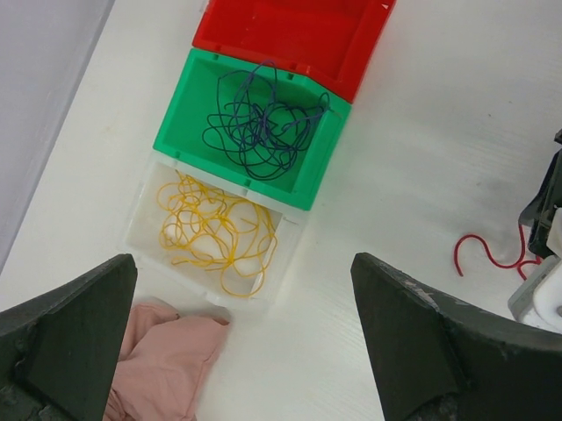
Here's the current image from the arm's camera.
In the left-right direction, how far is the pink cloth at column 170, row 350 from the fingers, in centimetres?
=> 8.4 cm left
How far must I push the gripper forward so the fingertips line up with the pink cloth, in centimetres?
=> 7.1 cm
The translucent white bin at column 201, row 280: how far in front of the fingers, along the direction the hand points, in centimetres?
=> 11.8 cm
State the lateral offset of the translucent white bin with respect to the gripper tips. (in centimetres)
=> 4.6 cm left
